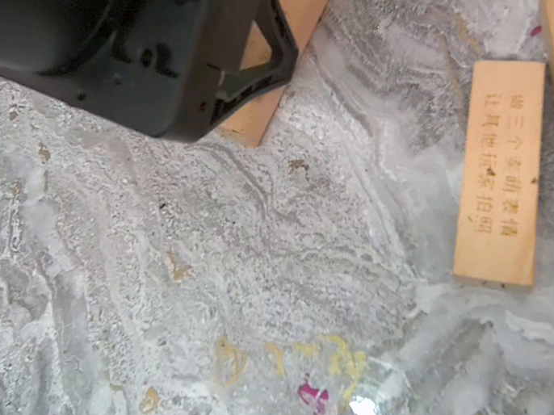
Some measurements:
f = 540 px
How long is the slanted wood block located at 497,224, as best you can tell? (Unit: centimeters) Leave out the unit.
=> 8
Camera-to-slanted wood block located at 497,224 range? (Unit: centimeters) Leave out the unit.
=> 18
Is the slanted wood block located at 497,224's width under 1 cm? Return a boolean.
=> false
